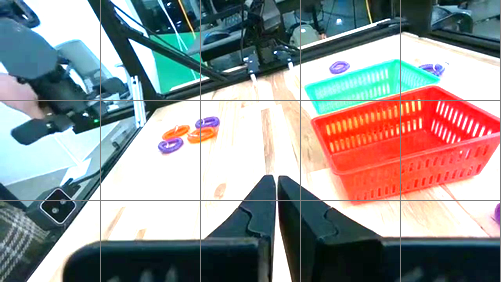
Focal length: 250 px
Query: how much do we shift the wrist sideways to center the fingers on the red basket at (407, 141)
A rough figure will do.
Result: right 186mm
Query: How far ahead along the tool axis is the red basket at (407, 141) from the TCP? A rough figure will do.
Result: around 204mm
